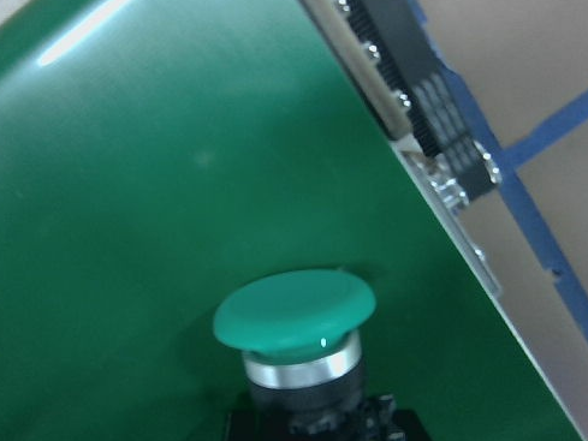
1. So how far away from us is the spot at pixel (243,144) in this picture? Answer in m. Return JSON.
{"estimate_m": 0.141}
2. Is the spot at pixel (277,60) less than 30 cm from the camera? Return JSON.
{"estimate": true}
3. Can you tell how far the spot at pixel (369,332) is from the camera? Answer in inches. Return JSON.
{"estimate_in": 6.2}
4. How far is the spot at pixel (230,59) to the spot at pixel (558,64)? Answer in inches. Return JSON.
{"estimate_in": 5.6}
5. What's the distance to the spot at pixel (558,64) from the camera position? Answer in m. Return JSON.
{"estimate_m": 0.217}
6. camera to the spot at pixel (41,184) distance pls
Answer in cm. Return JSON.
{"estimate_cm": 13.9}
